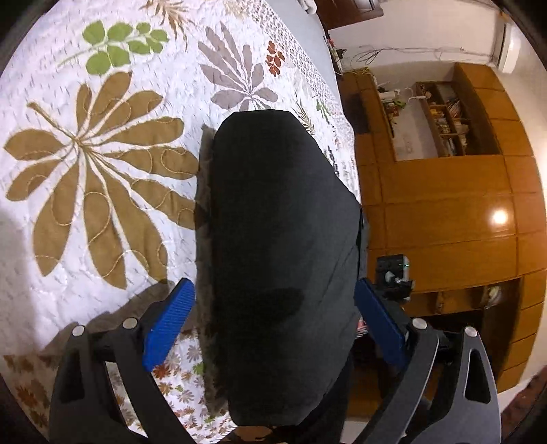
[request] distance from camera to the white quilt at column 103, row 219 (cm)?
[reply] 8.2 centimeters
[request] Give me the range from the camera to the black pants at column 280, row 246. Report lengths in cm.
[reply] 13.2 centimeters
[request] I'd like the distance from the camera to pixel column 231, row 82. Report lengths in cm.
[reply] 20.5 centimeters
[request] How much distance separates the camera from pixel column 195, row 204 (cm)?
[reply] 14.5 centimeters
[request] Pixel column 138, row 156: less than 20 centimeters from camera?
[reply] yes
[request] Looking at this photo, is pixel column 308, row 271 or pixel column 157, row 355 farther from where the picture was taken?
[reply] pixel column 308, row 271
